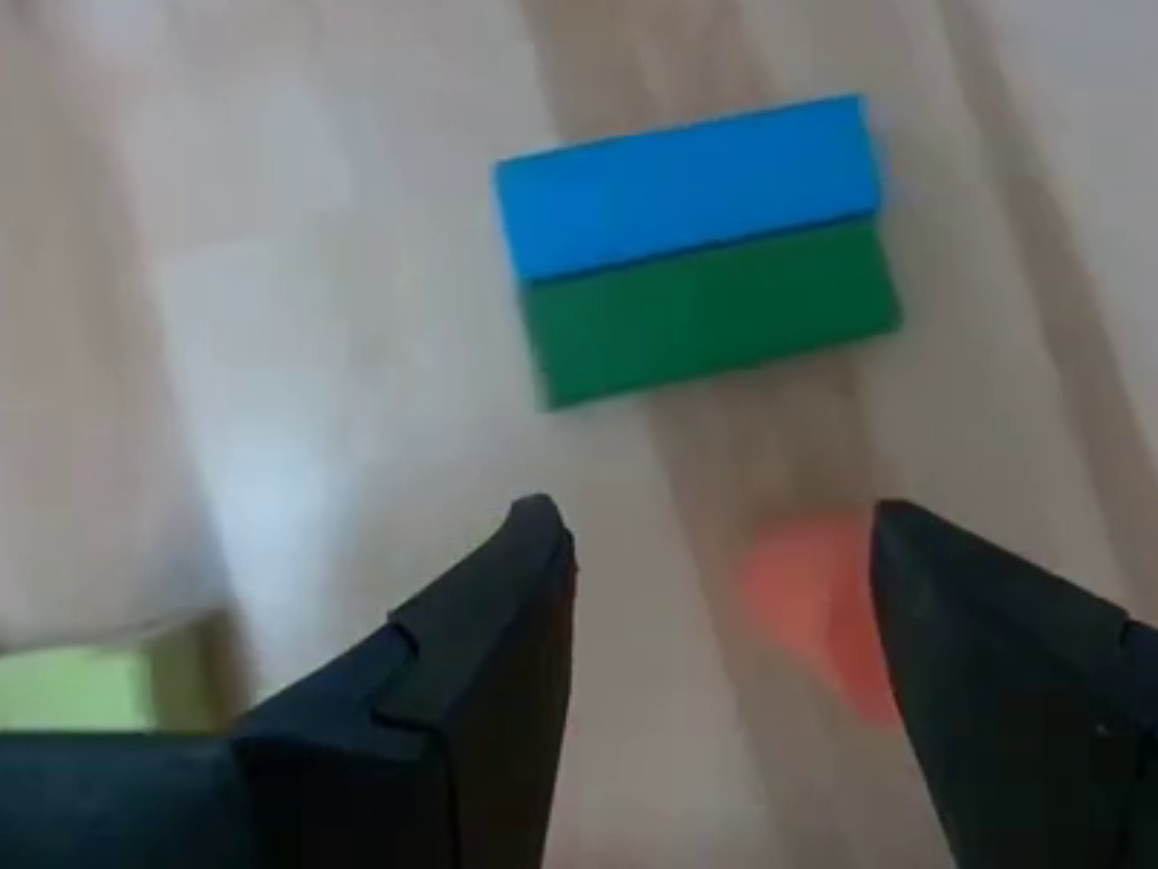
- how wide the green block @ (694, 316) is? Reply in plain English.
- 23 mm
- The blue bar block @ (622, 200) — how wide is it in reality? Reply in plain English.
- I'd estimate 24 mm.
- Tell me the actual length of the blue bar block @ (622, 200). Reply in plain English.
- That's around 75 mm.
